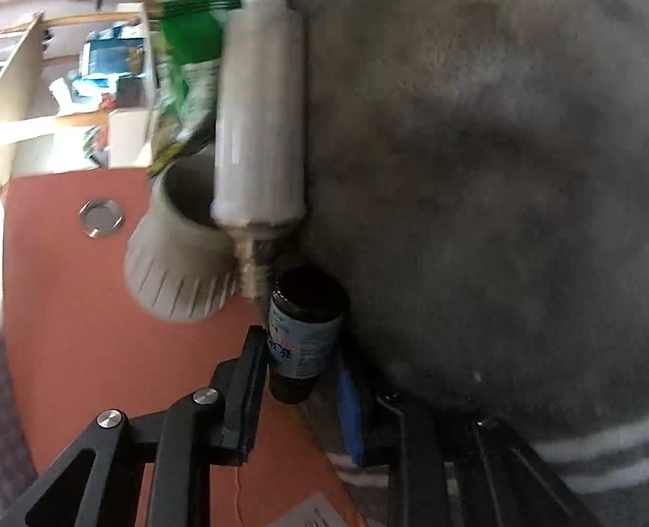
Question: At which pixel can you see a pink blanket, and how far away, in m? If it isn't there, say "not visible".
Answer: not visible

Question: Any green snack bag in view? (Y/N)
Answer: Y

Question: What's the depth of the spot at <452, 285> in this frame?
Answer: about 0.074 metres

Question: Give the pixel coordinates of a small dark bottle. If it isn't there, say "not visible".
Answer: <303, 337>

